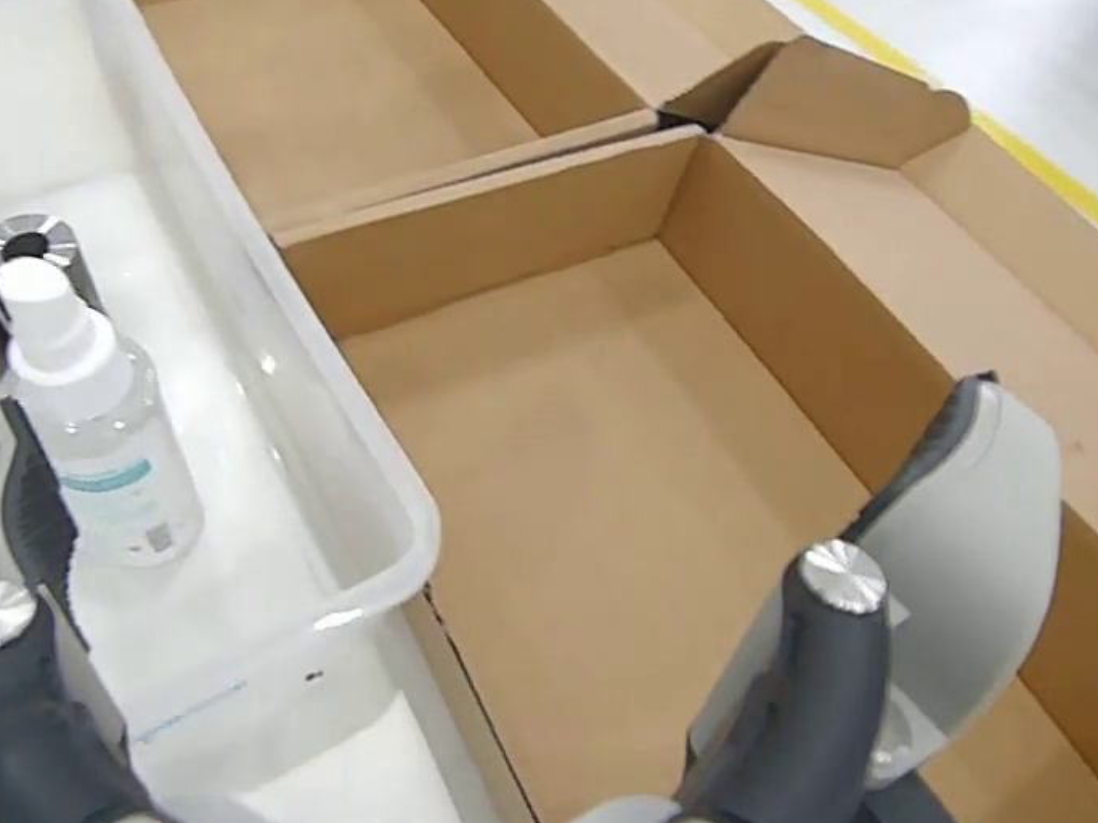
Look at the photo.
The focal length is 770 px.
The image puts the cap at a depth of 20 cm.
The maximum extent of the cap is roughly 5 cm.
